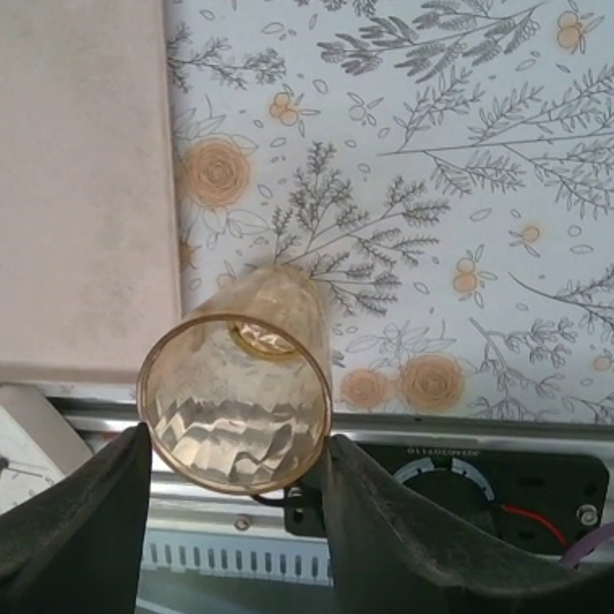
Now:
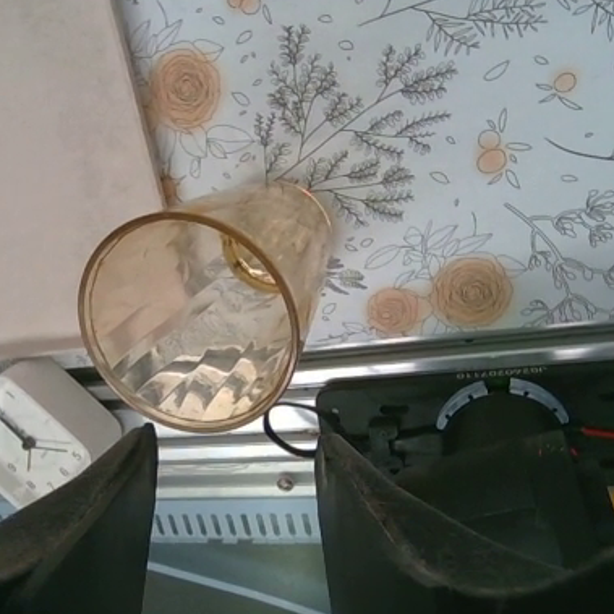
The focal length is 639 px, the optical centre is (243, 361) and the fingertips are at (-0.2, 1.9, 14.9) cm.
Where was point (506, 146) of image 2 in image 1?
[478, 273]
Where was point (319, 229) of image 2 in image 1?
[325, 320]
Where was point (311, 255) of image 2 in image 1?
[319, 338]
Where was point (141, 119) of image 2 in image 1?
[172, 190]
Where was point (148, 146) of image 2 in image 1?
[173, 215]
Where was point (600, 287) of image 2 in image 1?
[531, 394]
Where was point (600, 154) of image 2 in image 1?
[547, 293]
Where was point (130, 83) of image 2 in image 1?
[169, 159]
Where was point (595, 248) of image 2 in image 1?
[532, 364]
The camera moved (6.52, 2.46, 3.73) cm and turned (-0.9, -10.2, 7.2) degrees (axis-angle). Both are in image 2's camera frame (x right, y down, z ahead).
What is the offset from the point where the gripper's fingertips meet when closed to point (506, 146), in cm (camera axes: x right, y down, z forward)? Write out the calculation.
Match in image 1: (478, 273)
Lens distortion: small
With the camera's turn undone = (478, 273) rotated by (0.9, 10.2, -7.2) degrees = (603, 216)
Parallax in x = 603 - 506 = 97 px
Pixels from centre = 603 - 243 = 360 px
Depth = (focal length × move right - pixels from centre × move ahead) / parallax = (639 × 6.52 - 360 × 3.73) / 97 = (4166.28 - 1342.8) / 97 = 2823.48 / 97 = 29.1 cm
Right of the camera = (x - centre x) × depth / focal length = (506 - 243) × 29.1 / 639 = 12.0 cm
Down from the camera = (y - centre y) × depth / focal length = (146 - 361) × 29.1 / 639 = -9.8 cm
From the fingertips = (right, down, depth) - fingertips = (12.0, -9.8, 29.1) - (-0.2, 1.9, 14.9) = (12.2, -11.7, 14.2) cm
Between the fingers? no
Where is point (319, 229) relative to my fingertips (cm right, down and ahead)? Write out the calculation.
Match in image 1: (325, 320)
Lens distortion: small
With the camera's turn undone = (325, 320) rotated by (0.9, 10.2, -7.2) degrees = (438, 290)
Parallax in x = 438 - 319 = 119 px
Pixels from centre = 438 - 243 = 195 px
Depth = (focal length × move right - pixels from centre × move ahead) / parallax = (639 × 6.52 - 195 × 3.73) / 119 = (4166.28 - 727.35) / 119 = 3438.93 / 119 = 28.9 cm
Right of the camera = (x - centre x) × depth / focal length = (319 - 243) × 28.9 / 639 = 3.4 cm
Down from the camera = (y - centre y) × depth / focal length = (229 - 361) × 28.9 / 639 = -6.0 cm
From the fingertips = (right, down, depth) - fingertips = (3.4, -6.0, 28.9) - (-0.2, 1.9, 14.9) = (3.6, -7.9, 14.0) cm
Between the fingers? no
